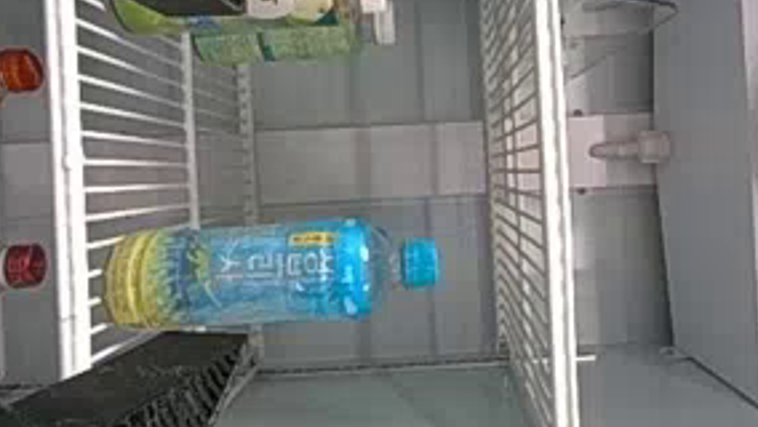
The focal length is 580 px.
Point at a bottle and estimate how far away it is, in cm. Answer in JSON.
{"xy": [297, 273], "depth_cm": 35.9}
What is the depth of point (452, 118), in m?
0.689
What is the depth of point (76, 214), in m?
0.332
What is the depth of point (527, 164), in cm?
48.5
